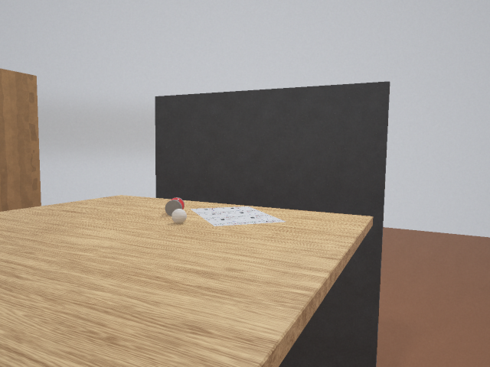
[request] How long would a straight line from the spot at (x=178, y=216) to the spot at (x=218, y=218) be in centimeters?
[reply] 14.5
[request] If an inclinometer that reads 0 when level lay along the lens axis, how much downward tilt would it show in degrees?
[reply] 5
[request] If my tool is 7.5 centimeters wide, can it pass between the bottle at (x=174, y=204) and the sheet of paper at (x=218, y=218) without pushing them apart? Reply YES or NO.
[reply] NO
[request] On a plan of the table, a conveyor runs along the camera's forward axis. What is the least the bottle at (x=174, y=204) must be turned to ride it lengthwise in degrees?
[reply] 2
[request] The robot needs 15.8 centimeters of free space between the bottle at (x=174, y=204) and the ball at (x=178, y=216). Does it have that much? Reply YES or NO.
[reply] NO
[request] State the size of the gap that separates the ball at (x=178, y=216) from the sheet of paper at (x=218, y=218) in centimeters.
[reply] 6.3
